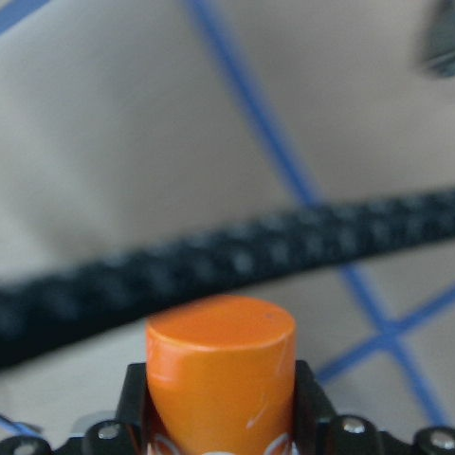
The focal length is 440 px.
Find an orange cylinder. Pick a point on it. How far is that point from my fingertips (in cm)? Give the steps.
Where the fingertips would meet: pixel (215, 386), depth ≈ 16.0 cm
Orange cylinder: pixel (220, 364), depth ≈ 11.3 cm
Forward = object depth − fingertip depth = 11.3 − 16.0 = -4.7 cm
Right of the fingertips ≈ -0.2 cm
Down from the fingertips ≈ -2.3 cm
Total distance = √(forward² + right² + down²) = √((-4.7)² + (-0.2)² + (-2.3)²) = 5.2 cm
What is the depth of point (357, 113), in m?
0.201
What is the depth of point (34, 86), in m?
0.197
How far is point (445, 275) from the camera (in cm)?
20.9
